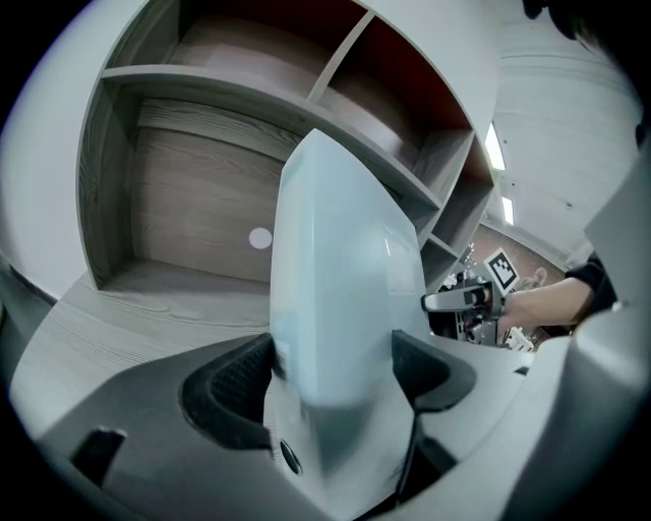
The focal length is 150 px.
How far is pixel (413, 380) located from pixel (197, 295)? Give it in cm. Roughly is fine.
35
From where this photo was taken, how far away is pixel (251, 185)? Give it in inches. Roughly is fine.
10
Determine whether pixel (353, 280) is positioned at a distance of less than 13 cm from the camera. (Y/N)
Y
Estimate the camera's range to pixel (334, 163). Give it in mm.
96
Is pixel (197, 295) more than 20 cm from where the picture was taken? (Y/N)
Y
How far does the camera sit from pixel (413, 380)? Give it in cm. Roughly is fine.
6
